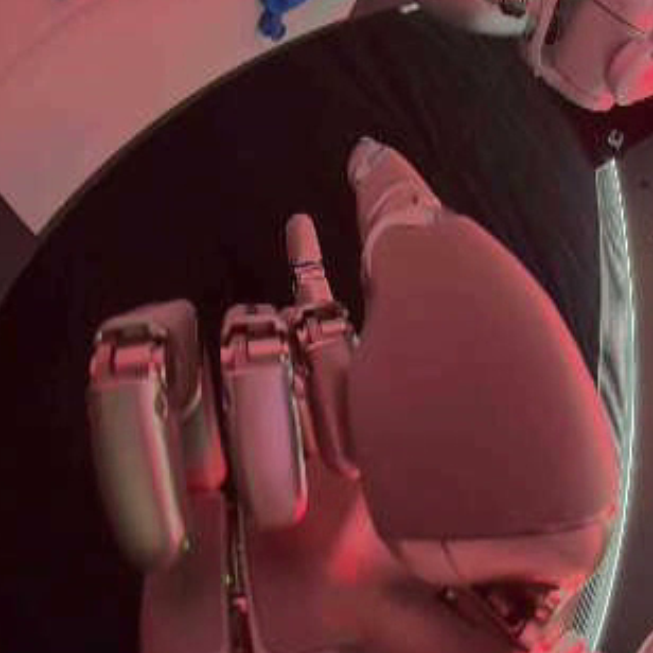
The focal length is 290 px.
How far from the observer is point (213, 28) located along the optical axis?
6.48 inches

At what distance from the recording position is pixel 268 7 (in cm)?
17.4

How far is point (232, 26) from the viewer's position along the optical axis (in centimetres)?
17.7

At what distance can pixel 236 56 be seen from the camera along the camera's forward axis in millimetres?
213

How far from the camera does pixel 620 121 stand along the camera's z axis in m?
1.22

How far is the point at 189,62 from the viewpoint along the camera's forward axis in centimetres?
17.5

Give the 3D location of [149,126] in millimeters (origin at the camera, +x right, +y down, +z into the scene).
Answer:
(-154, -124, 194)

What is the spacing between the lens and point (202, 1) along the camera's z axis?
0.445ft

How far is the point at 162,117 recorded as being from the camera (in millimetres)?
200

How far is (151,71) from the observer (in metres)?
0.15
